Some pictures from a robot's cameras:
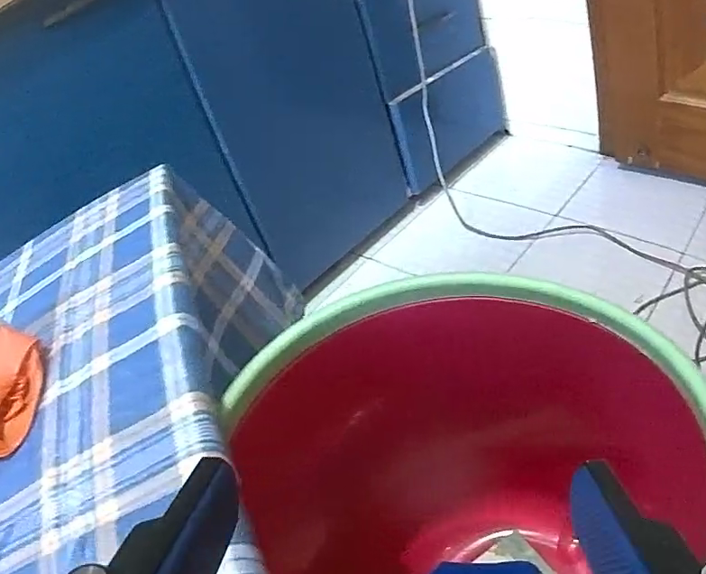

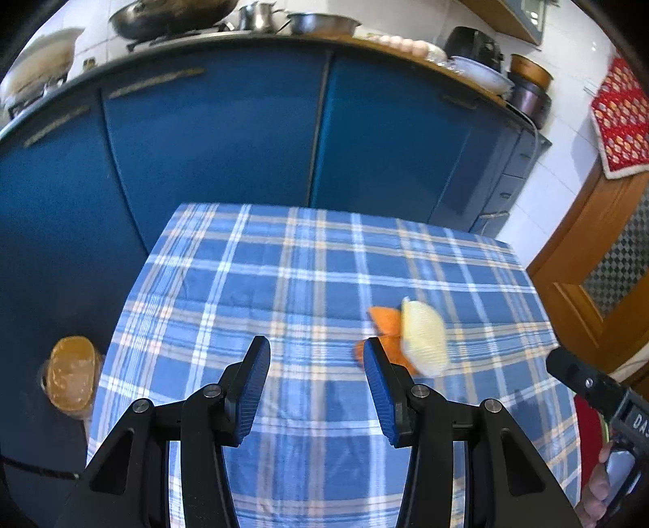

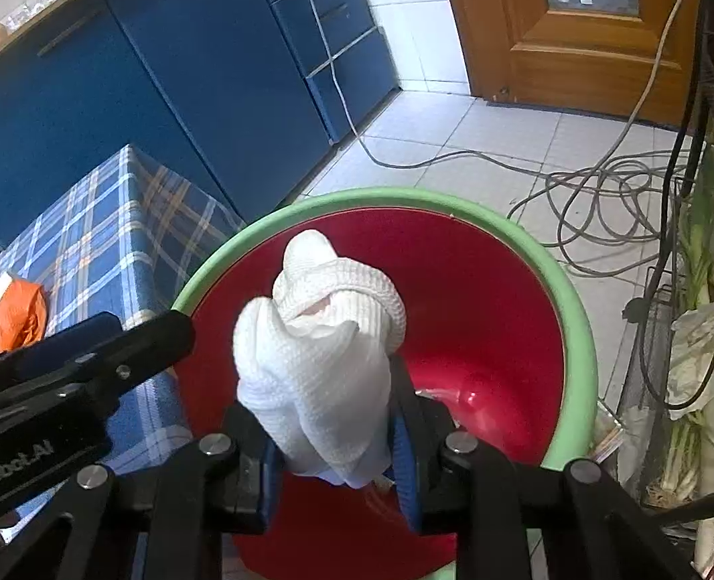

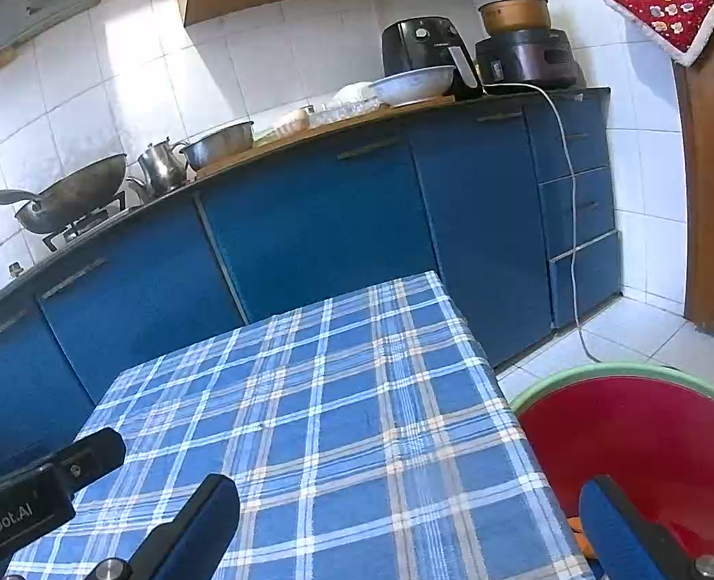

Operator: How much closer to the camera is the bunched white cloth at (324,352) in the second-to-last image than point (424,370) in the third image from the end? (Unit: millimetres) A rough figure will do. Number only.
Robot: 79
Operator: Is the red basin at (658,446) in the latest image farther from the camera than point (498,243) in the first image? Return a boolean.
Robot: False
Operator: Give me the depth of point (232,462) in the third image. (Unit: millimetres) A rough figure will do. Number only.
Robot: 78
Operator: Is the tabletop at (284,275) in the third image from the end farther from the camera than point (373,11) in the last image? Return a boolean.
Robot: False
